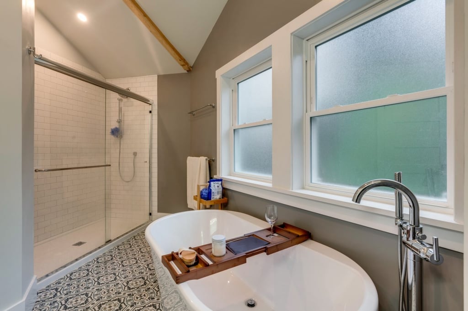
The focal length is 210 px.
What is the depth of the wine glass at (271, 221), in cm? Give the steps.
Edge pixels: (270, 204), (272, 236)
Real size: about 21.1 cm
Size in the image = sqrt((272 - 270)^2 + (236 - 204)^2) = 32 px
Distance = focal length * real size / size in the image = 210 * 21.1 / 32 = 138.5 cm
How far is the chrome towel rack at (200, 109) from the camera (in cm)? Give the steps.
Edge pixels: (188, 114), (215, 104)
Real size: about 39.9 cm
Size in the image = sqrt((215 - 188)^2 + (114 - 104)^2) = 29 px
Distance = focal length * real size / size in the image = 210 * 39.9 / 29 = 288.9 cm
